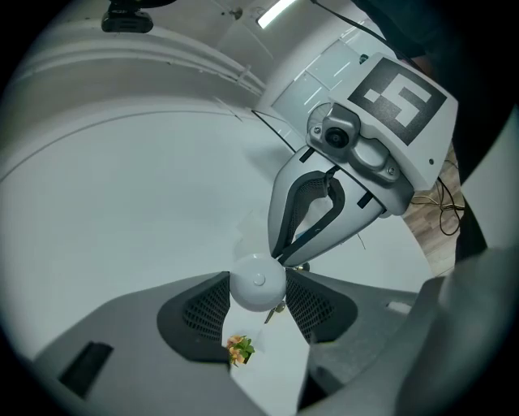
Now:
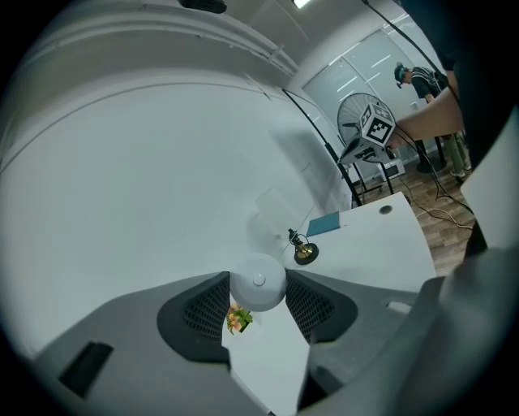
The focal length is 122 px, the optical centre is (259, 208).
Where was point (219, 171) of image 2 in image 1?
[196, 201]
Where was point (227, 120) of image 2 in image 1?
[200, 147]
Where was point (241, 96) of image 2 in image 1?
[212, 121]
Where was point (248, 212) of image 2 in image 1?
[231, 239]
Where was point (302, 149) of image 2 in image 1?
[278, 166]
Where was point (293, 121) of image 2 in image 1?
[266, 140]
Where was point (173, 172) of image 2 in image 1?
[148, 208]
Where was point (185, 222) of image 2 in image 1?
[166, 259]
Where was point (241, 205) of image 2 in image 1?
[223, 233]
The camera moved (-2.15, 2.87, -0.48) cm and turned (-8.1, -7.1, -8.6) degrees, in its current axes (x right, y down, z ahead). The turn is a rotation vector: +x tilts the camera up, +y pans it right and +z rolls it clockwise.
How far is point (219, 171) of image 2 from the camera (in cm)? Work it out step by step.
Same point in image 1: (196, 201)
Lens distortion: small
Corrected for the turn = (196, 201) rotated by (8.1, 7.1, 8.6) degrees = (216, 176)
Disparity in y = 176 - 171 = 5 px, too small to triangulate
Estimated depth ≈ 56.7 cm
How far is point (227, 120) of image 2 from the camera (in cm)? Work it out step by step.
Same point in image 1: (200, 147)
Lens distortion: too large to triangulate
Estimated depth ≈ 72.5 cm
